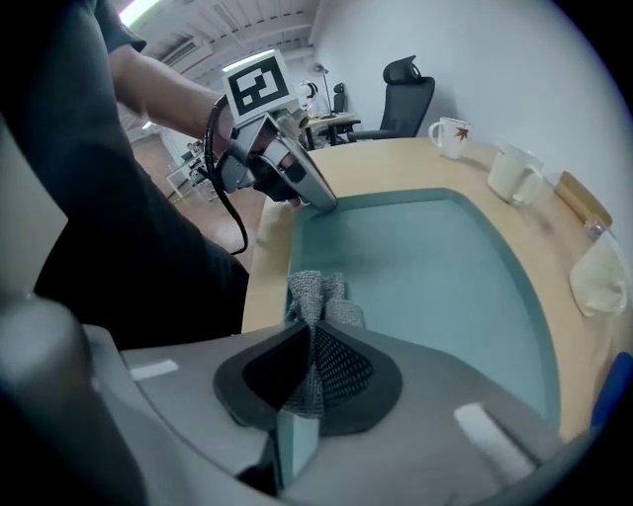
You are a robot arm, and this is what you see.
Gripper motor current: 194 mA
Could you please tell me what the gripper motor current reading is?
194 mA.
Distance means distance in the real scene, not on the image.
Please compute the straight-line distance between point 444,199 and point 308,310. A rough figure will do.
0.24 m
does the grey knitted cloth at 319,295 sit further than 0.2 m away from the lens
Answer yes or no.
no
Estimate how far from the lens point 295,305 is. A rough figure will do.
0.12 m
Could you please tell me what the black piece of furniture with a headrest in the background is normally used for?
Sitting on.
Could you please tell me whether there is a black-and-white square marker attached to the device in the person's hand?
Yes, there is a black-and-white square marker on it.
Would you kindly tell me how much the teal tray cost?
I'm sorry, but I can't tell the tray's price from a photo.
